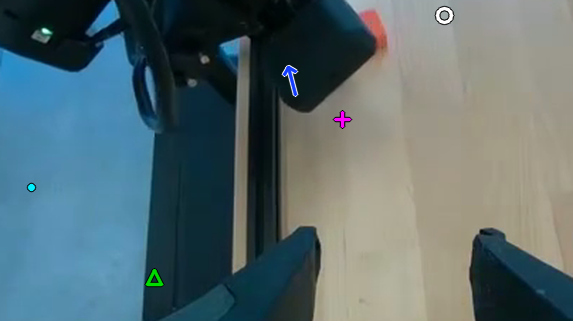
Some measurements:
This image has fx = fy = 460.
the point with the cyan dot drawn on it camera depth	1443 mm
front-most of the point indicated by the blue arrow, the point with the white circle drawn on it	the point indicated by the blue arrow
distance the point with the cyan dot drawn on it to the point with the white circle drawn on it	1390 mm
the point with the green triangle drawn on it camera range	746 mm
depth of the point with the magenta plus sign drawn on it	364 mm
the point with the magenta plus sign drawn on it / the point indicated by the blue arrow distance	111 mm
